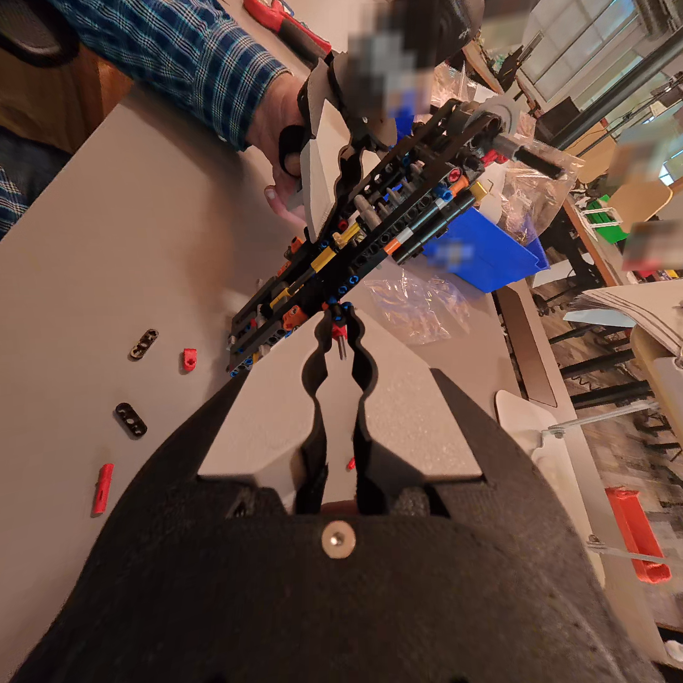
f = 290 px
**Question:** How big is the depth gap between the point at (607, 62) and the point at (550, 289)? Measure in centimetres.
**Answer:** 167.7 centimetres

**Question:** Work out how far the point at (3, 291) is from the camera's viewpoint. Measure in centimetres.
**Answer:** 16.9 centimetres

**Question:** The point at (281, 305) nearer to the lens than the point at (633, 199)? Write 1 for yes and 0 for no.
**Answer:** 1

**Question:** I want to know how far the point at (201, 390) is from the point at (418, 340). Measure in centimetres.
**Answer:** 25.4 centimetres

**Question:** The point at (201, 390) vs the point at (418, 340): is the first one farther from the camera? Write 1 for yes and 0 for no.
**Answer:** 0

